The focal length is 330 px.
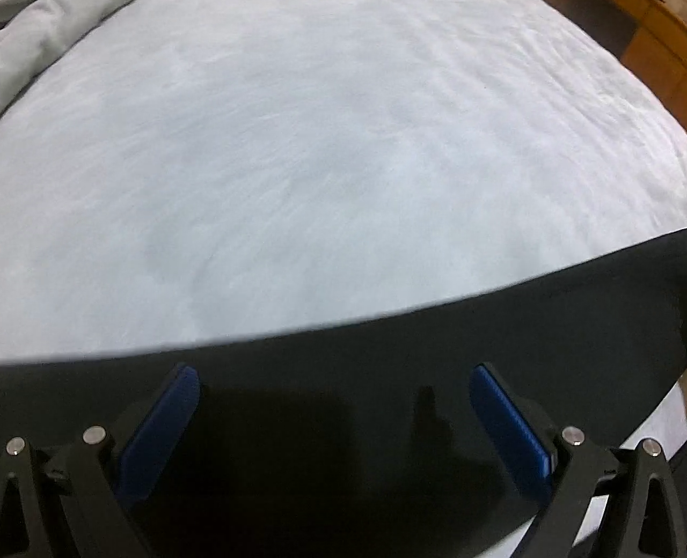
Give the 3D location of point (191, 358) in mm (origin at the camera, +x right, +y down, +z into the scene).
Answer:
(-80, 42, 160)

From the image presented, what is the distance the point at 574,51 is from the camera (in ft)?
1.290

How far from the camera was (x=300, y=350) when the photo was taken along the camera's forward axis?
16.5cm

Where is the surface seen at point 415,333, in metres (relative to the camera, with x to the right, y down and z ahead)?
(0.038, 0.029, 0.172)

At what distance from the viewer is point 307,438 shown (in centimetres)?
14.1

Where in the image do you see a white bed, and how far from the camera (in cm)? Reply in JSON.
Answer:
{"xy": [333, 166], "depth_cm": 22.2}

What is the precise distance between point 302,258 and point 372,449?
0.365 feet

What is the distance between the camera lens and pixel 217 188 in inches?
8.20

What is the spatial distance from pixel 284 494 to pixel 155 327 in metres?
0.114

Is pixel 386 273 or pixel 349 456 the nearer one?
pixel 349 456

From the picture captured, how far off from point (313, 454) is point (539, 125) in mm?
347

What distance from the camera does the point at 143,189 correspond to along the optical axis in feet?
0.670

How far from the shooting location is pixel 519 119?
26.9 centimetres

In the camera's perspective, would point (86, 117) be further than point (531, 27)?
No

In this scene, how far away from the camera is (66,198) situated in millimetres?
196

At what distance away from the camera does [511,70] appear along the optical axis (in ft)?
1.028

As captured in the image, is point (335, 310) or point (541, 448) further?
point (335, 310)

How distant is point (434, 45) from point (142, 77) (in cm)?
34.0
